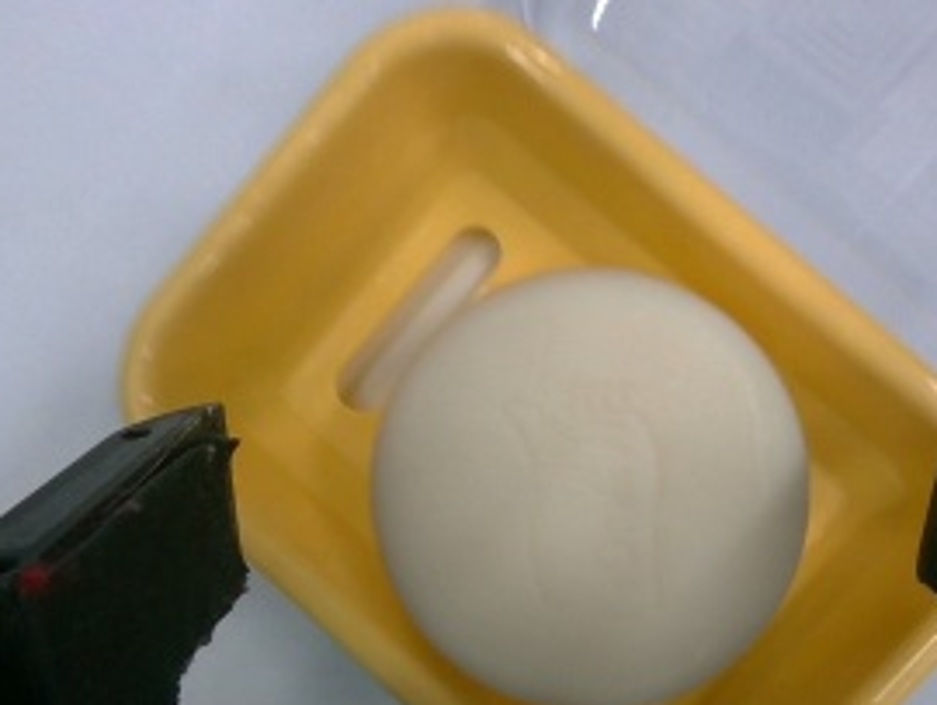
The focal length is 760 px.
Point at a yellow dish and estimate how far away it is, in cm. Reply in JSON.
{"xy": [296, 296], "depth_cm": 13.7}
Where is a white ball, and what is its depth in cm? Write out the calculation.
Position in the image: (591, 484)
Opposite edges: (380, 434), (803, 544)
Size in pixels = √((803 − 380)² + (544 − 434)²) = 437 px
Actual size ≈ 6.2 cm
Distance = focal length × actual size ÷ size in pixels = 760 × 6.2 ÷ 437 = 10.8 cm
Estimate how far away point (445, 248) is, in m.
0.142
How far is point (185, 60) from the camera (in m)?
0.159
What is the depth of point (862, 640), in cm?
11.9
